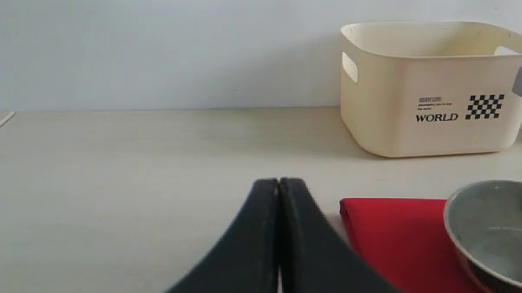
[request] How much do the fingers need to go left or right to get in line with the red cloth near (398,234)?
[reply] That's 11.7 centimetres to the right.
[request] How much do the fingers need to go left or right to get in line with the bowl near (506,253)?
[reply] That's 20.8 centimetres to the right.
[request] Teleop check: in the wrist view, should I jog up or down to line up with the bowl, and how far?
[reply] That's 20.1 centimetres down, gripper frame.
